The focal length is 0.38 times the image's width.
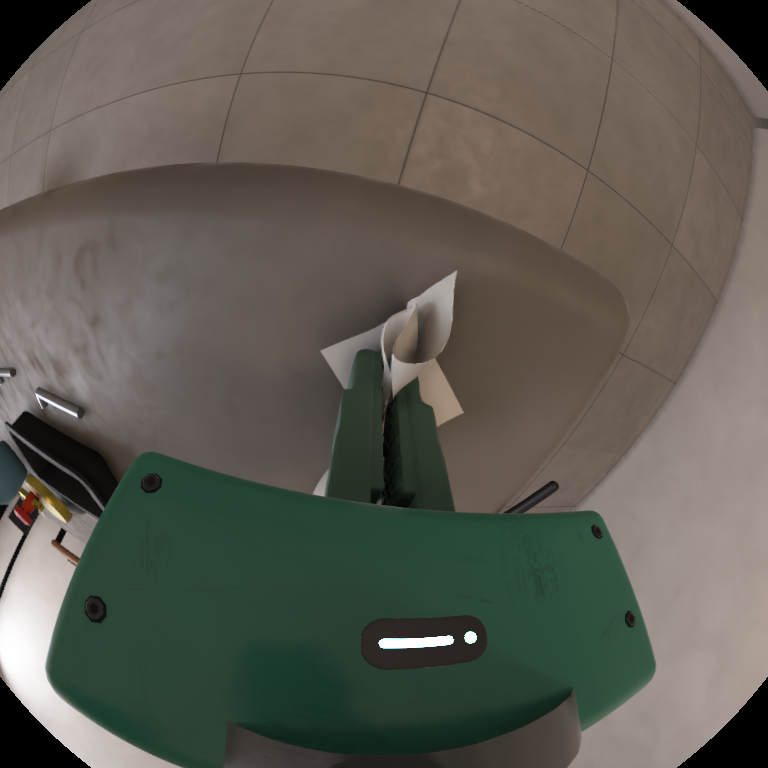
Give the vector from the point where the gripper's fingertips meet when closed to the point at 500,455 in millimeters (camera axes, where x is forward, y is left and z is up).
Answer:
(21, -74, -59)

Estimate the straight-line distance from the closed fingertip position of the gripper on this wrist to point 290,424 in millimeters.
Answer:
61

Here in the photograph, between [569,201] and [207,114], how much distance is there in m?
1.147

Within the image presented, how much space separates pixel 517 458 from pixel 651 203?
123.6 cm

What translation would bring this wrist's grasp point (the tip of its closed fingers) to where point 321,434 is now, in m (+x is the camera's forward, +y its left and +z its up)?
(0.008, 0.032, -0.042)

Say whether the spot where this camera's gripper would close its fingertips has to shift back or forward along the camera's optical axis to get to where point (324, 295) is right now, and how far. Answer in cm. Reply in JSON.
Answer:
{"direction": "back", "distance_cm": 3.4}

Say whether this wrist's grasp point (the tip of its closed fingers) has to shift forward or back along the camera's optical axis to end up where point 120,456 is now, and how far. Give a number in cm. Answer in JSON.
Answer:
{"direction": "forward", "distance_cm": 2.9}

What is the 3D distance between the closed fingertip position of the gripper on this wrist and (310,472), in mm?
87

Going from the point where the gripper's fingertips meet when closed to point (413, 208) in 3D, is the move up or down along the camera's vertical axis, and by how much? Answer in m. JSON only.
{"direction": "up", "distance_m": 0.053}

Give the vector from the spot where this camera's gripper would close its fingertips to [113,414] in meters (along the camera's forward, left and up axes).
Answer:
(0.002, 0.197, -0.037)

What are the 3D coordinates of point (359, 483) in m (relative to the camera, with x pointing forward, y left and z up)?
(0.065, 0.006, -0.023)

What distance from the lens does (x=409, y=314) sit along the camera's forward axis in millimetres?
94

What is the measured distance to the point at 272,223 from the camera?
9.4 cm

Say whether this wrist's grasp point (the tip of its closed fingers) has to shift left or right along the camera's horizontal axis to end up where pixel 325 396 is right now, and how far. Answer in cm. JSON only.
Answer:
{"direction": "left", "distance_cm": 2.7}

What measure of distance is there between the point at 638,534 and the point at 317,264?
202.2 cm

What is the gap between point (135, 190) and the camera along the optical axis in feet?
0.254

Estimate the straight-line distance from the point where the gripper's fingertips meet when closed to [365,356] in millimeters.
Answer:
30

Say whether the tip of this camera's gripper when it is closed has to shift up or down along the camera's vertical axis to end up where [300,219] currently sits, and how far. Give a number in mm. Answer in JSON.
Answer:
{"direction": "up", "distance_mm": 47}

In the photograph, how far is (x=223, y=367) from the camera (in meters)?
0.129

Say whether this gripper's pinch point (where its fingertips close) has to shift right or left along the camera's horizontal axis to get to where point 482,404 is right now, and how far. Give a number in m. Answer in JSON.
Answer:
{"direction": "right", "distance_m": 0.052}
